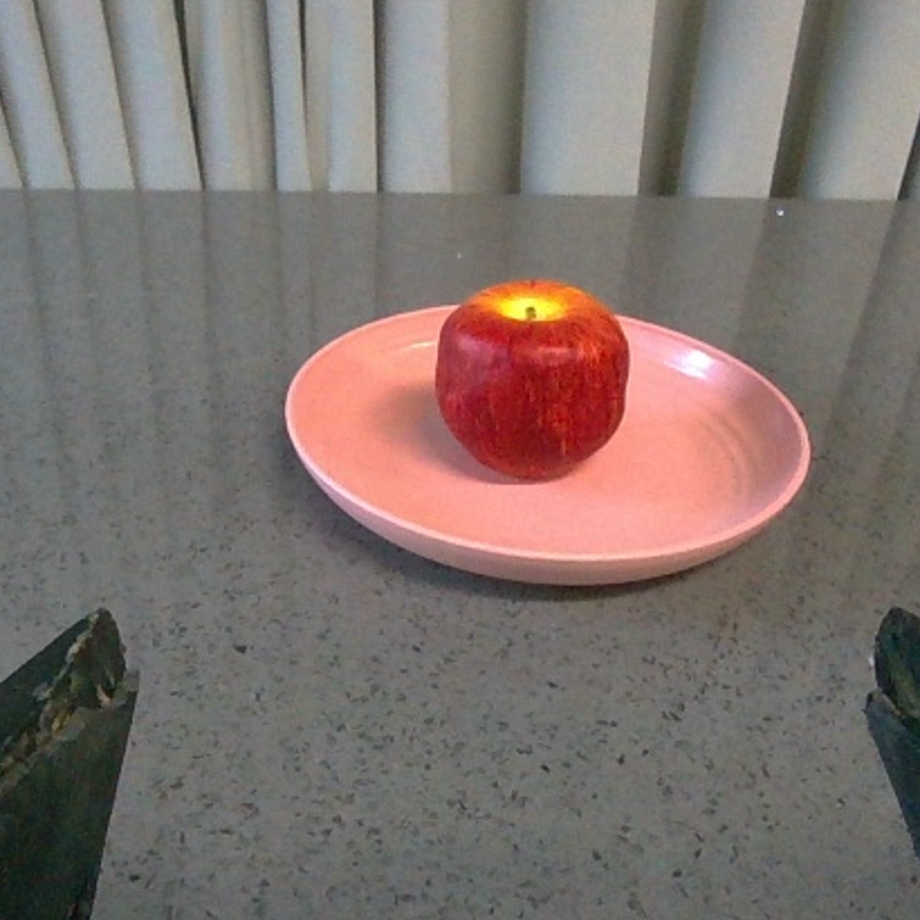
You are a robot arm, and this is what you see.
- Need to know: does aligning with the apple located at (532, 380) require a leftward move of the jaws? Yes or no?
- No.
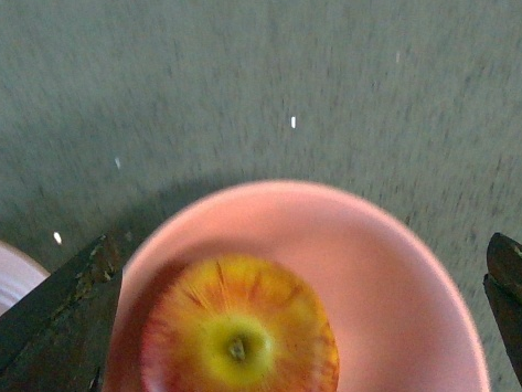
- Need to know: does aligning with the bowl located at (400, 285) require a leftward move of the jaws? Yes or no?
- No.
